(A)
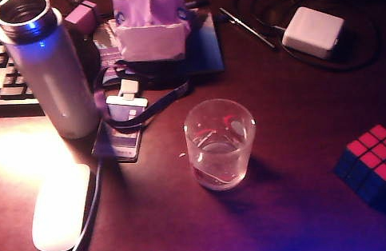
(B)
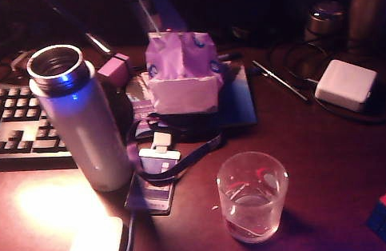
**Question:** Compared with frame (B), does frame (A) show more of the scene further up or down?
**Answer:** down

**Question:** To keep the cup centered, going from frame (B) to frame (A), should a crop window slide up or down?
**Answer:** up

